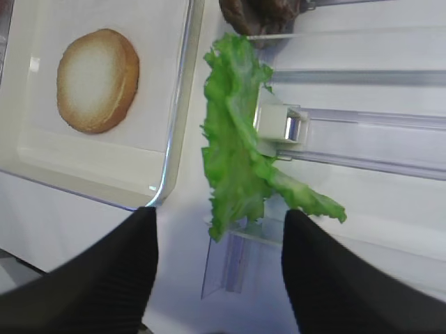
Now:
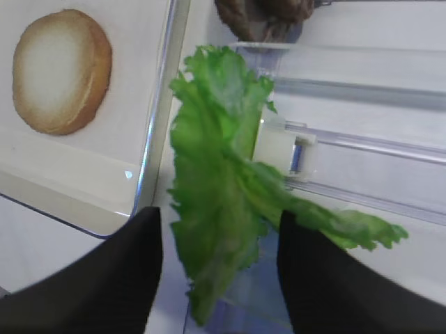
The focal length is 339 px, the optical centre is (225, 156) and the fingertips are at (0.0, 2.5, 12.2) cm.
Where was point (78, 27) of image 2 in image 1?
[111, 42]
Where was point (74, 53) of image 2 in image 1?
[108, 63]
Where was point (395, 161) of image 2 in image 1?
[379, 130]
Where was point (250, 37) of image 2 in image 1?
[249, 32]
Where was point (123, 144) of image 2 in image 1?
[150, 136]
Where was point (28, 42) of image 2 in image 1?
[69, 58]
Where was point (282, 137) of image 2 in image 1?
[278, 108]
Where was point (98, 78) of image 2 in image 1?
[129, 82]
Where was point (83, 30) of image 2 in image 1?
[116, 45]
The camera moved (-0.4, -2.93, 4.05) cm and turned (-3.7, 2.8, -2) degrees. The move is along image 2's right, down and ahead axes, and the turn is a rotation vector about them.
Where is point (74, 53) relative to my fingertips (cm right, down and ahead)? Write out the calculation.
In image 1: (108, 63)
Lens distortion: small
Without the rotation = (108, 63) rotated by (3.7, -2.8, 2) degrees = (90, 33)
Shift in y = 33 − 53 = -20 px
Pixels from centre = 33 − 156 = -123 px
Depth = (focal length × move down − pixels from centre × move ahead) ÷ shift = (339 × (-2.93) − (-123) × 4.05) ÷ (-20) = (-993.27 − (-498.15)) ÷ (-20) = -495.12 ÷ (-20) = 24.8 cm
Right of the camera ≈ -10.9 cm
Down from the camera ≈ -7.5 cm
From the fingertips = (right, down, depth) − fingertips = (-10.9, -7.5, 24.8) − (0.0, 2.5, 12.2) = (-10.9, -10.0, 12.6) cm
Would the fingertips close on that exact spot? no
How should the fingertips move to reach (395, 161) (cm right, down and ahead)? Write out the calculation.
In image 1: (379, 130)
Lens distortion: small
Without the rotation = (379, 130) rotated by (3.7, -2.8, 2) degrees = (362, 114)
Shift in y = 114 − 161 = -47 px
Pixels from centre = 114 − 156 = -42 px
Depth = (focal length × move down − pixels from centre × move ahead) ÷ shift = (339 × (-2.93) − (-42) × 4.05) ÷ (-47) = (-993.27 − (-170.1)) ÷ (-47) = -823.17 ÷ (-47) = 17.5 cm
Right of the camera = (x − centre x) × depth ÷ focal length = (395 − 225) × 17.5 ÷ 339 = 8.8 cm
Down from the camera = (y − centre y) × depth ÷ focal length = (161 − 156) × 17.5 ÷ 339 = 0.3 cm
From the fingertips = (right, down, depth) − fingertips = (8.8, 0.3, 17.5) − (0.0, 2.5, 12.2) = (8.8, -2.2, 5.3) cm
Would the fingertips close on that exact spot? no
